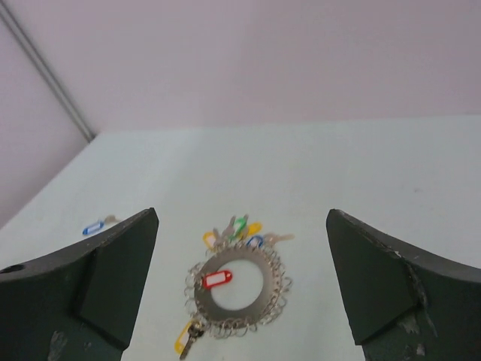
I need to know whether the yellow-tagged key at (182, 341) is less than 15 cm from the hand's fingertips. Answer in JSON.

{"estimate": false}

